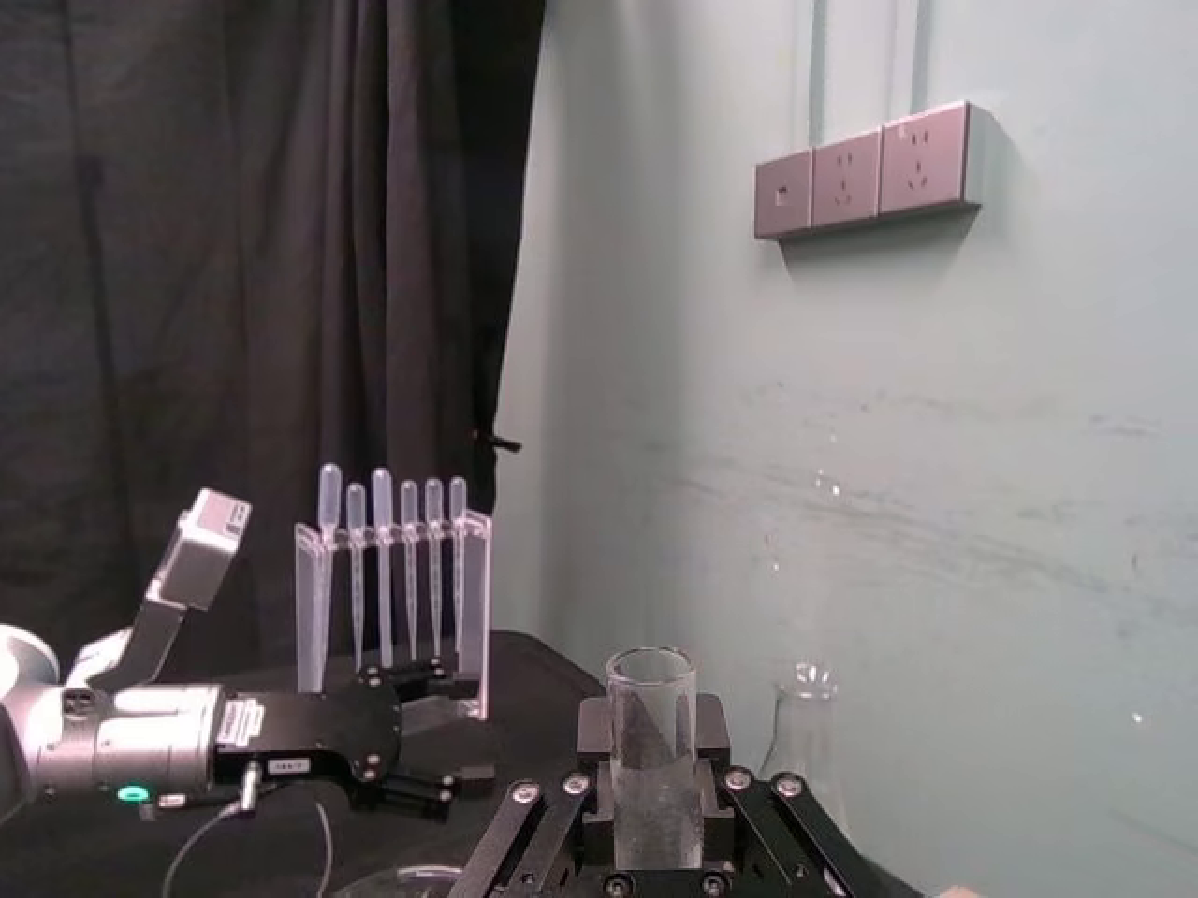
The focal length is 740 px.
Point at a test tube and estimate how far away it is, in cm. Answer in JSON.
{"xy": [650, 805], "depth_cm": 14.3}
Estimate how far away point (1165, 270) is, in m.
0.572
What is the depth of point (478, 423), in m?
1.269
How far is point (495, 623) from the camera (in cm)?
165.3
